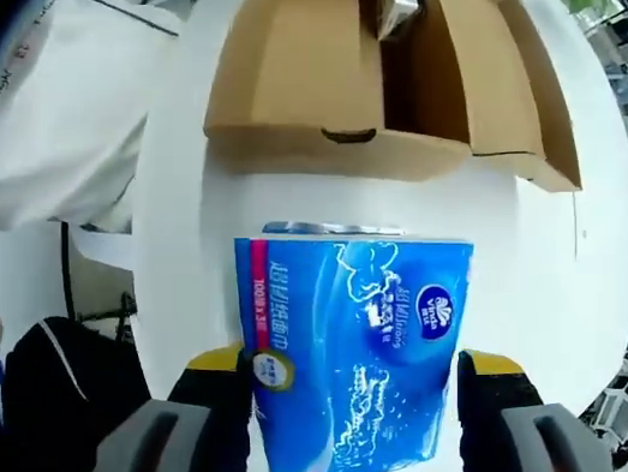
[request] How much depth separates the point at (432, 335) from the point at (322, 229)? Tell me briefly.
[reply] 0.125m more distance.
[request] Compute the norm of the vector from the point at (338, 40) to the point at (416, 101). Tell me briefly.
[reply] Best guess: 0.115m.
[request] Quick one: depth of the point at (338, 40)? Answer in a sentence.
[reply] It's roughly 0.210m from the lens.
[request] distance from the point at (406, 389) to the point at (191, 52)? Tell me briefly.
[reply] approx 0.348m
[request] How far does the point at (497, 225) lie from the point of view of this shot? Tell me briefly.
[reply] Somewhere near 0.220m.
[request] Which object lies further away from the lens, the point at (416, 101) or the point at (406, 389)? Tell me briefly.
[reply] Probably the point at (416, 101).
[request] How far back from the lens is the point at (191, 52)? Answer in a sentence.
[reply] The point at (191, 52) sits about 0.206m away.
